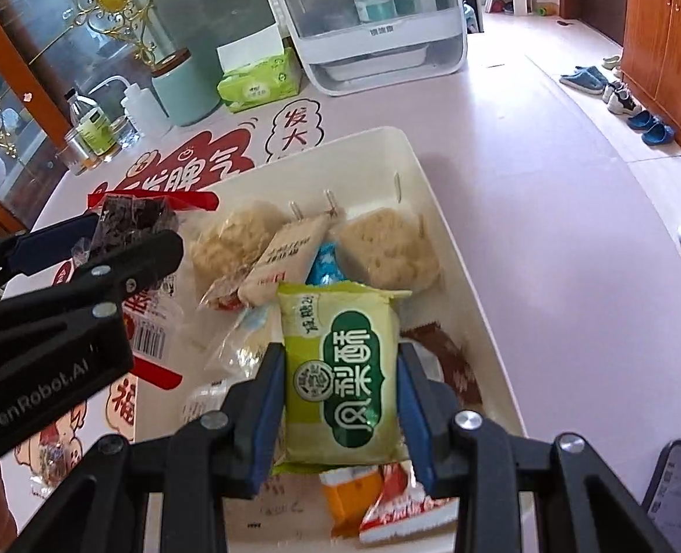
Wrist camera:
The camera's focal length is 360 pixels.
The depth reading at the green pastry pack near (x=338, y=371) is 10.7 centimeters.
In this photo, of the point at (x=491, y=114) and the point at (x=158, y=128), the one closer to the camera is the point at (x=491, y=114).
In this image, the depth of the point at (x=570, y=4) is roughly 178.0 centimeters.
